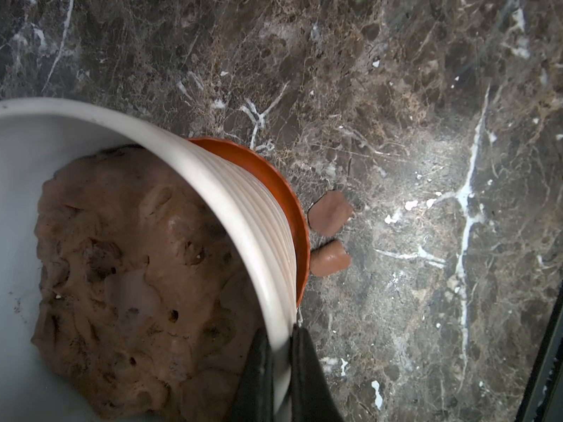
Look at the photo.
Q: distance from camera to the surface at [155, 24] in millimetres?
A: About 254 millimetres.
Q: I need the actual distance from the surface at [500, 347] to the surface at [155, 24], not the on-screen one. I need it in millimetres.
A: I get 485 millimetres.
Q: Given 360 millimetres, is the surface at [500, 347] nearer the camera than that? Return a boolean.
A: true
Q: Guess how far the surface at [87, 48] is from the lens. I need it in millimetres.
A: Its depth is about 264 millimetres.
